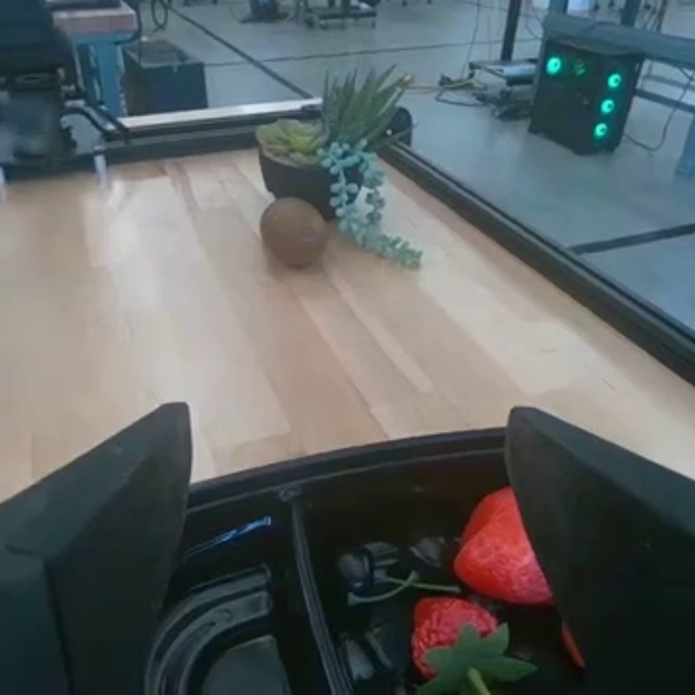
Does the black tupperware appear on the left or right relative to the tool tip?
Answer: left
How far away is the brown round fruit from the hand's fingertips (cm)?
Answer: 39.4
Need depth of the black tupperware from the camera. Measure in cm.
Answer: 25.3
